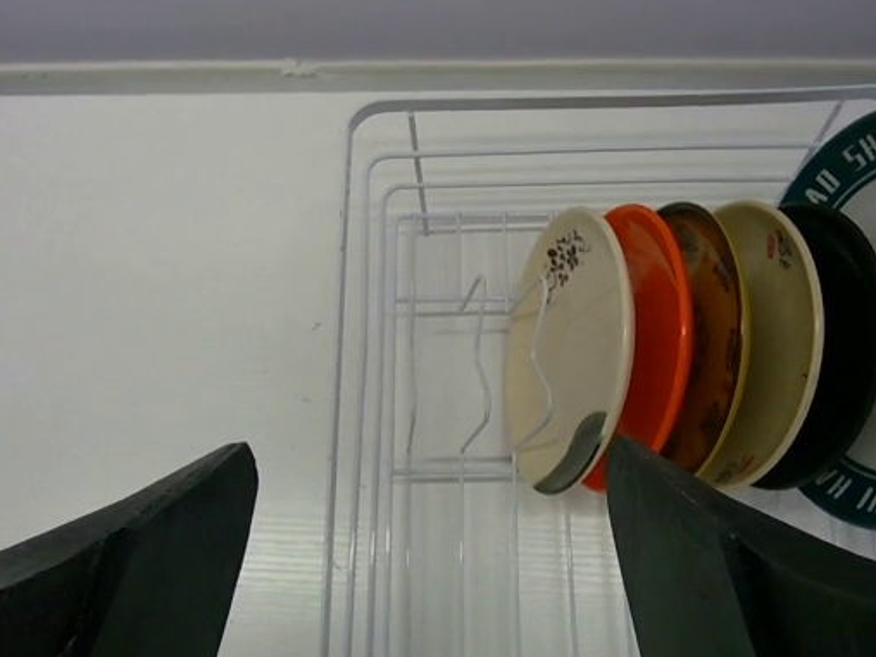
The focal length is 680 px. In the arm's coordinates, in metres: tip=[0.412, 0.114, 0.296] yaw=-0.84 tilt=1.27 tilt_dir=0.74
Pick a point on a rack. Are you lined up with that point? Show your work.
Rack: pixel (478, 647)
Where the gripper would land, going straight down: (467, 577)
Gap right in the picture ≈ 0.005 m
Gap up in the picture ≈ -0.038 m
Picture right, in the arm's axes = (cos(yaw), sin(yaw)) = (cos(-0.84), sin(-0.84)) = (0.667, -0.745)
Picture up, in the arm's axes = (-sin(yaw), cos(yaw)) = (0.745, 0.667)
Move = gap right × picture right + gap up × picture up = 0.005 × (0.667, -0.745) + (-0.038) × (0.745, 0.667) = (-0.025, -0.029) m
New position = tip + move = (0.412, 0.114) + (-0.025, -0.029) = (0.387, 0.085) m
Length of the move = √((-0.025)² + (-0.029)²) = 0.038 m
Lined up (within 0.02 m)? 0.038 ≥ 0.02, so no
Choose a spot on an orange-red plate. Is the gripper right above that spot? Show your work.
Orange-red plate: pixel (659, 276)
Where the gripper would land, going straight down: (467, 577)
Gap right in the picture ≈ 0.095 m
Gap up in the picture ≈ 0.119 m
Picture right, in the arm's axes = (cos(yaw), sin(yaw)) = (cos(-0.84), sin(-0.84)) = (0.667, -0.745)
Picture up, in the arm's axes = (-sin(yaw), cos(yaw)) = (0.745, 0.667)
Move = gap right × picture right + gap up × picture up = 0.095 × (0.667, -0.745) + 0.119 × (0.745, 0.667) = (0.152, 0.009) m
New position = tip + move = (0.412, 0.114) + (0.152, 0.009) = (0.564, 0.123) m
Length of the move = √(0.152² + 0.009²) = 0.152 m
Lined up (within 0.02 m)? 0.152 ≥ 0.02, so no
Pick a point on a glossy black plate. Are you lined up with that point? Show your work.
Glossy black plate: pixel (850, 275)
Where the gripper would land, going straight down: (467, 577)
Gap right in the picture ≈ 0.177 m
Gap up in the picture ≈ 0.113 m
Picture right, in the arm's axes = (cos(yaw), sin(yaw)) = (cos(-0.84), sin(-0.84)) = (0.667, -0.745)
Picture up, in the arm's axes = (-sin(yaw), cos(yaw)) = (0.745, 0.667)
Move = gap right × picture right + gap up × picture up = 0.177 × (0.667, -0.745) + 0.113 × (0.745, 0.667) = (0.202, -0.056) m
New position = tip + move = (0.412, 0.114) + (0.202, -0.056) = (0.614, 0.058) m
Length of the move = √(0.202² + (-0.056)²) = 0.210 m
Lined up (within 0.02 m)? 0.210 ≥ 0.02, so no
